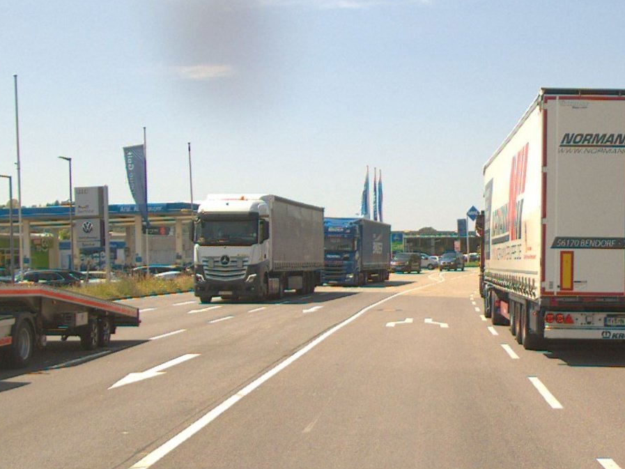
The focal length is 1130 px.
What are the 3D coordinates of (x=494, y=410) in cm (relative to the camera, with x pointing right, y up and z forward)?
(187, -174, 1148)

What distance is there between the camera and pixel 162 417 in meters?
11.1

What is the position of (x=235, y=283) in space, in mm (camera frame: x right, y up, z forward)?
(-2822, -1723, 41956)

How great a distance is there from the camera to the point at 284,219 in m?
46.6

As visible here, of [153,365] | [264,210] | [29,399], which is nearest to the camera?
[29,399]

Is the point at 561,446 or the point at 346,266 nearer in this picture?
the point at 561,446

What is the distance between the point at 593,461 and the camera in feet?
28.2

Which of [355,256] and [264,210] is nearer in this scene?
[264,210]

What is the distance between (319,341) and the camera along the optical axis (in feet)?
69.0

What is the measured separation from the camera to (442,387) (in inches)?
537

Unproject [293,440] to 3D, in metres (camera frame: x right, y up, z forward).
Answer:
(-0.16, -1.68, 9.66)

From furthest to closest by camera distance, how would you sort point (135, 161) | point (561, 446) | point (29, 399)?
point (135, 161) > point (29, 399) > point (561, 446)

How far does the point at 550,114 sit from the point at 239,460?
9110 millimetres

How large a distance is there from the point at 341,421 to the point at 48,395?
4.33m

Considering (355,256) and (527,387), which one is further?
(355,256)

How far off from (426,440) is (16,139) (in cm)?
3346

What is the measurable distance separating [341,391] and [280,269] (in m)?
32.6

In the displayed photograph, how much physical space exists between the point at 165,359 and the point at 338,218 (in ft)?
172

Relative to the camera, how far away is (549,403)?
39.0ft

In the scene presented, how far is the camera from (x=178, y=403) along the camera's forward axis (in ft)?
39.7

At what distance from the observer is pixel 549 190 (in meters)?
16.1

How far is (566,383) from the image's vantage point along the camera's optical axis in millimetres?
13778

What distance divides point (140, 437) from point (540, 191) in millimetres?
8526
